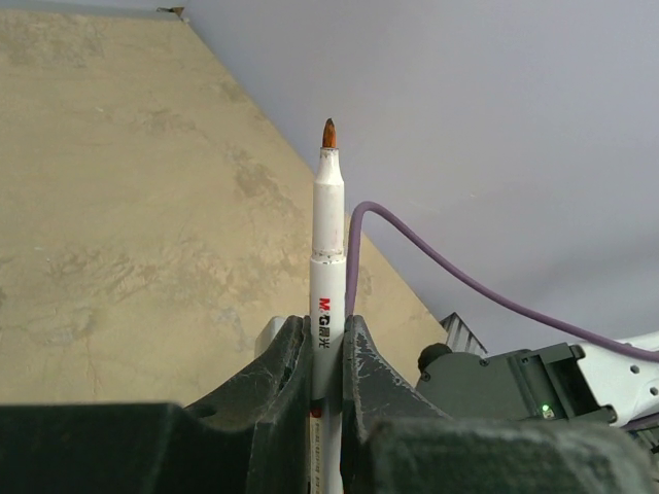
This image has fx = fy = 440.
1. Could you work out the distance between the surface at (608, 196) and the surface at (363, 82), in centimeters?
Around 41.5 centimeters.
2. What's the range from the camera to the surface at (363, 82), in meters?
It's roughly 0.720 meters from the lens.
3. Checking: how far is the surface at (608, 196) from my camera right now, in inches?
The surface at (608, 196) sits about 25.1 inches away.
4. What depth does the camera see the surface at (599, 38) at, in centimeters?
57.1 centimeters from the camera.
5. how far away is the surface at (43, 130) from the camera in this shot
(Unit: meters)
0.457 meters.
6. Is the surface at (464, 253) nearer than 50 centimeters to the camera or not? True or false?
False.
